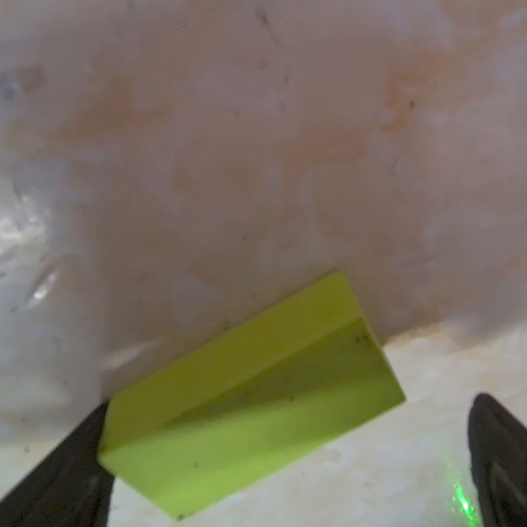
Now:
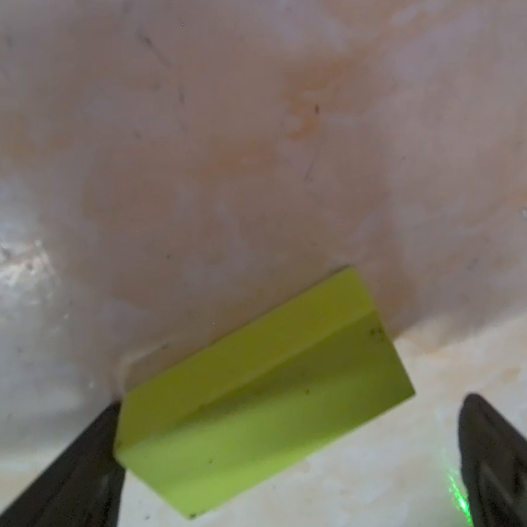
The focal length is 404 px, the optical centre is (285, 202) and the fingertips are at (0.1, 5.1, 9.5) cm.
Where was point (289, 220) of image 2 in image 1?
[365, 212]
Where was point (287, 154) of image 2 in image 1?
[375, 146]
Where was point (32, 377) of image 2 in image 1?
[93, 344]
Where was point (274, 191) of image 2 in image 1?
[357, 182]
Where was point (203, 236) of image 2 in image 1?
[281, 220]
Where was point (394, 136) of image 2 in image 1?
[480, 138]
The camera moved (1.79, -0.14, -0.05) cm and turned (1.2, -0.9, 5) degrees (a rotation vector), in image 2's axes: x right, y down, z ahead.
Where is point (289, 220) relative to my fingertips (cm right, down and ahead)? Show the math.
Match in image 1: (365, 212)
Lens distortion: small
With the camera's turn undone = (365, 212) rotated by (-1.2, 0.9, -5) degrees = (373, 213)
Disparity in x = 373 - 289 = 84 px
Pixels from centre = 373 - 285 = 88 px
Depth = (focal length * move right - pixels from centre * move ahead) / disparity = (404 * 1.79 - 88 * (-0.05)) / 84 = (723.16 - (-4.4)) / 84 = 727.56 / 84 = 8.7 cm
Right of the camera = (x - centre x) * depth / focal length = (289 - 285) * 8.7 / 404 = 0.1 cm
Down from the camera = (y - centre y) * depth / focal length = (220 - 202) * 8.7 / 404 = 0.4 cm
Offset = (right, down, depth) - fingertips = (0.1, 0.4, 8.7) - (0.1, 5.1, 9.5) = (0.0, -4.7, -0.8) cm
Is that point where the fingertips would close? no
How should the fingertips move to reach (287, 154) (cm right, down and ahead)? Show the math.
Match in image 1: (375, 146)
Lens distortion: small
With the camera's turn undone = (375, 146) rotated by (-1.2, 0.9, -5) degrees = (377, 147)
Disparity in x = 377 - 287 = 90 px
Pixels from centre = 377 - 285 = 92 px
Depth = (focal length * move right - pixels from centre * move ahead) / disparity = (404 * 1.79 - 92 * (-0.05)) / 90 = (723.16 - (-4.6)) / 90 = 727.76 / 90 = 8.1 cm
Right of the camera = (x - centre x) * depth / focal length = (287 - 285) * 8.1 / 404 = 0.0 cm
Down from the camera = (y - centre y) * depth / focal length = (154 - 202) * 8.1 / 404 = -1.0 cm
Offset = (right, down, depth) - fingertips = (0.0, -1.0, 8.1) - (0.1, 5.1, 9.5) = (-0.1, -6.1, -1.4) cm
Is that point where the fingertips would close? no
